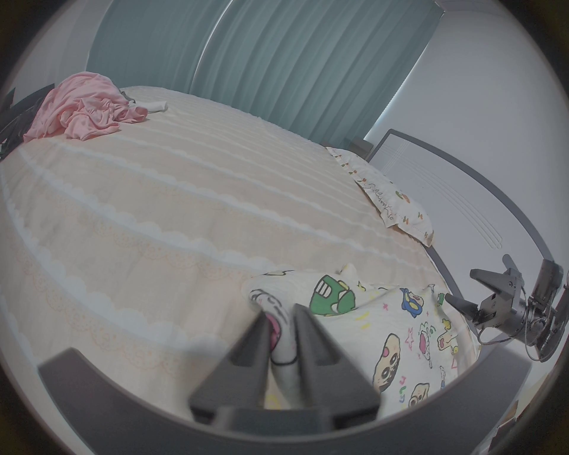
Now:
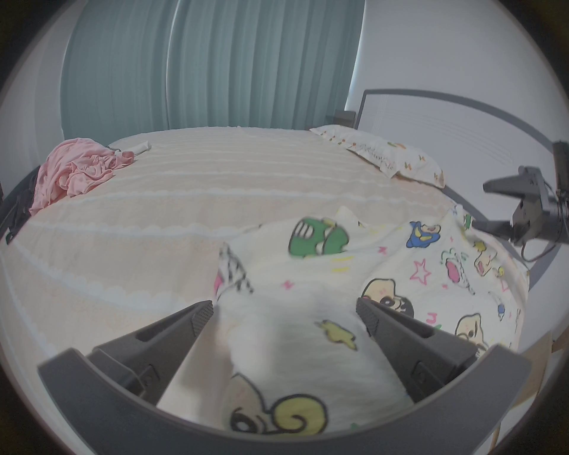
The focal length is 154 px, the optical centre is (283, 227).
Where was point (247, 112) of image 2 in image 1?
[272, 105]
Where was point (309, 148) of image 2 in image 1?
[323, 170]
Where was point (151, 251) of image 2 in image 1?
[149, 262]
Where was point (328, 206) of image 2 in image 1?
[332, 251]
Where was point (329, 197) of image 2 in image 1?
[335, 239]
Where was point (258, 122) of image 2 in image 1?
[279, 120]
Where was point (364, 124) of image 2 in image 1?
[377, 160]
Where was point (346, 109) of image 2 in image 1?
[365, 139]
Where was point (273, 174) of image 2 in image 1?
[288, 194]
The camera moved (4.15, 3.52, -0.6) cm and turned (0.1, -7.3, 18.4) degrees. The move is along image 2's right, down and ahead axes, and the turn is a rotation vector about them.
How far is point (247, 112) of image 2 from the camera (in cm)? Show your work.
Match in image 1: (272, 105)
Lens distortion: too large to triangulate
Depth by eye ≈ 114.1 cm
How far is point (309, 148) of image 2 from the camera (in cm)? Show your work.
Match in image 1: (323, 170)
Lens distortion: too large to triangulate
Depth by eye ≈ 52.2 cm
